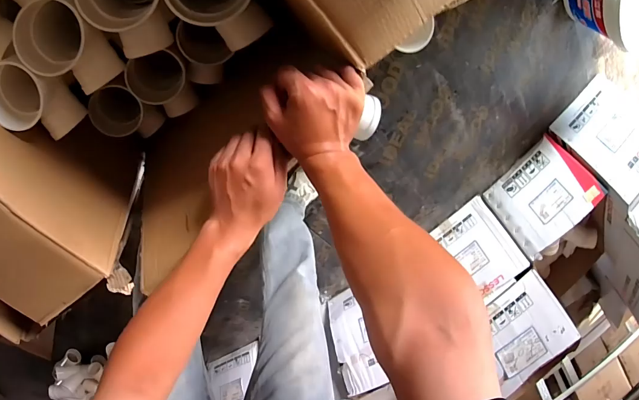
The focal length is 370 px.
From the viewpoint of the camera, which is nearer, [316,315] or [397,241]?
[397,241]

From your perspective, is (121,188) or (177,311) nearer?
(177,311)

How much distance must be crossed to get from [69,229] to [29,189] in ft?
0.288

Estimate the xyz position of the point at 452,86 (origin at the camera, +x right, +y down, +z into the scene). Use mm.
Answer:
(402, -315, 1003)

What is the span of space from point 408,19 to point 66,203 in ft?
1.800

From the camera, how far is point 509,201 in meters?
1.162

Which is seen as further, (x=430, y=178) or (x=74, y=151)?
(x=430, y=178)

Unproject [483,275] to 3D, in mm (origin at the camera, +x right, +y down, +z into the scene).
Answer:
(539, 243, 1100)

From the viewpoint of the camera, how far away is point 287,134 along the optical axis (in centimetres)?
39.3

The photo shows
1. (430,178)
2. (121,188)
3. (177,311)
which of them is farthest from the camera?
(430,178)

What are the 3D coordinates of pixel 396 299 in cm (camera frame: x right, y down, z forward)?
(5.7, 7.1, 25.8)

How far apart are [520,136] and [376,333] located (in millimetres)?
1171

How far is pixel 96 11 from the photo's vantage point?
0.383m

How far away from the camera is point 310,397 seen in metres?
0.540

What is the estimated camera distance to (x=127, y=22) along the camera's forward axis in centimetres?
39.2

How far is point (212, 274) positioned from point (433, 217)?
3.419 ft

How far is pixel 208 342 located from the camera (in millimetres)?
1568

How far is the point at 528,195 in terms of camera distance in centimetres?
111.9

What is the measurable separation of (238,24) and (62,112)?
0.331 m

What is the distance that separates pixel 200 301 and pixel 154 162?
0.466 meters

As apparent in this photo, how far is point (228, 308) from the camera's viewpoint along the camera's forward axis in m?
1.365

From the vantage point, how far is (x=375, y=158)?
1089mm

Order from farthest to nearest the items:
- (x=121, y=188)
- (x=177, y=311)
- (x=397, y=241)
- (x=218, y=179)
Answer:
(x=121, y=188) > (x=218, y=179) > (x=177, y=311) > (x=397, y=241)
